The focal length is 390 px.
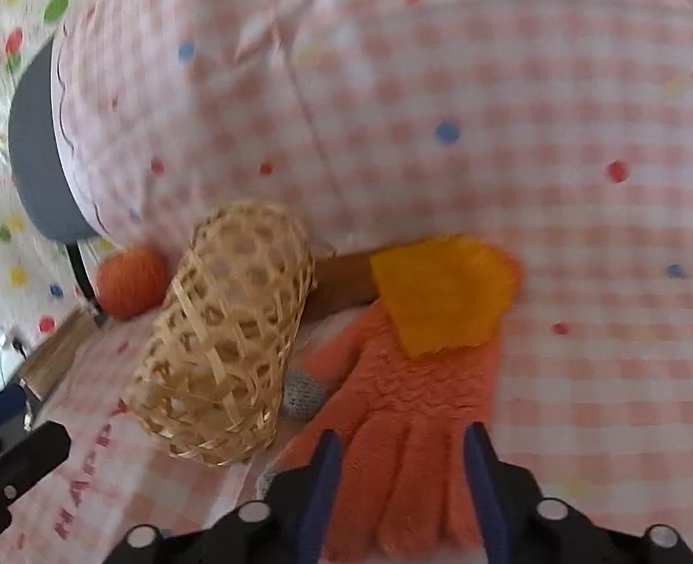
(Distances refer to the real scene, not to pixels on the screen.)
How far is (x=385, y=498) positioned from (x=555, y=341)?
126mm

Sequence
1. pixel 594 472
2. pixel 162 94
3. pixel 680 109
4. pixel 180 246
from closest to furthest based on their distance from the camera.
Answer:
pixel 594 472
pixel 680 109
pixel 162 94
pixel 180 246

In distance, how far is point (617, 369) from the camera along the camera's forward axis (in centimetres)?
15.9

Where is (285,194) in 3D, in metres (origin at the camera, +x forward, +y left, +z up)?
(0.283, 0.046, 0.066)

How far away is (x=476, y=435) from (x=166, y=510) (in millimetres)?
156

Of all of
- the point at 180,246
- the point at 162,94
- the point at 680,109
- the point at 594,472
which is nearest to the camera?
the point at 594,472

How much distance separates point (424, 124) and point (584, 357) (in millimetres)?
168

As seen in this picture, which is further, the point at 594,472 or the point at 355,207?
the point at 355,207

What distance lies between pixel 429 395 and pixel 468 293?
60 mm

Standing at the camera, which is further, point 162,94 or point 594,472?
point 162,94

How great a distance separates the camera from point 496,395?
168 mm

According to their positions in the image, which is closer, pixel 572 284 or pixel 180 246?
pixel 572 284

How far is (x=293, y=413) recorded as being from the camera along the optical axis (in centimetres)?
16.3

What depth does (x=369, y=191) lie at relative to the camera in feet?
0.88

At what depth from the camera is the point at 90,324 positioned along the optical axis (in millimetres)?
349

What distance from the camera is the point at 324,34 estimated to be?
206 mm

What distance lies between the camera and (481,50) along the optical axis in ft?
0.63

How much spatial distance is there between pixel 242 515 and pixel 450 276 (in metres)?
0.16

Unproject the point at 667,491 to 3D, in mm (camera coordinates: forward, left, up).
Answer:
(99, -132, -82)

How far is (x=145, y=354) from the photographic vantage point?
150 millimetres

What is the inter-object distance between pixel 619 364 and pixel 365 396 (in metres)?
0.13

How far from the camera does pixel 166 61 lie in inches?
8.99

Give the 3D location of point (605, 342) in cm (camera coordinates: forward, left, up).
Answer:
(17.6, -14.2, -2.9)
